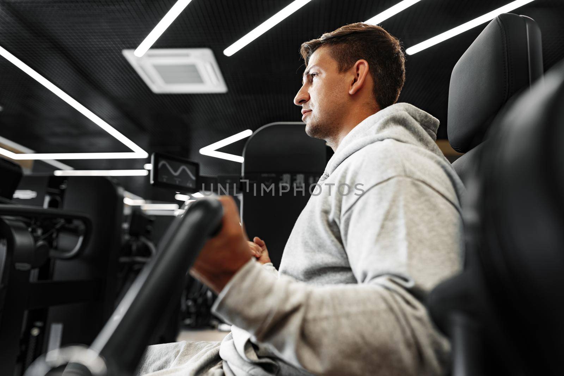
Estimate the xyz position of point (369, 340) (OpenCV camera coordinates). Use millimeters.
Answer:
(116, 202, 510)

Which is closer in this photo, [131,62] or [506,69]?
[506,69]

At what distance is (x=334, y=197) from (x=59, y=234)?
280cm

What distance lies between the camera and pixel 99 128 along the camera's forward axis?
6.31m

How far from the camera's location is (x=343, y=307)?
0.53m

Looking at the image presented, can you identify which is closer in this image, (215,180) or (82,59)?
(215,180)

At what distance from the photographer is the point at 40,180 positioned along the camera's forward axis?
3066mm

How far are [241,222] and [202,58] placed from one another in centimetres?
278

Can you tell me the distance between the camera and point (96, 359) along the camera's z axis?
0.33m

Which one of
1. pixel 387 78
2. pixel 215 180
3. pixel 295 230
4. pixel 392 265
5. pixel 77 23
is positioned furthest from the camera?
pixel 77 23

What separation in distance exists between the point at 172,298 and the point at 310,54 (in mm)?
1430

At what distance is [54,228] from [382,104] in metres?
2.43

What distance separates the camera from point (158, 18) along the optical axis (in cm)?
354

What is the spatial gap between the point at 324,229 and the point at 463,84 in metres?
0.59

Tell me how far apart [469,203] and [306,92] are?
1.20m

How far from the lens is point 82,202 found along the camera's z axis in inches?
122

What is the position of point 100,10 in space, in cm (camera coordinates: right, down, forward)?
(-163, -159, 347)

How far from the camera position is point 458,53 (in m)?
4.13

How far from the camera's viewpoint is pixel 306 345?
524 mm

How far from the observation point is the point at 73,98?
17.2 ft

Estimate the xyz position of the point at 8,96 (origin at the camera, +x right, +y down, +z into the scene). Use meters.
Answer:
(-3.69, -1.24, 5.21)

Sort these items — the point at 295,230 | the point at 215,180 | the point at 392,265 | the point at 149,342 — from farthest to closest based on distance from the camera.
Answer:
the point at 215,180
the point at 295,230
the point at 392,265
the point at 149,342
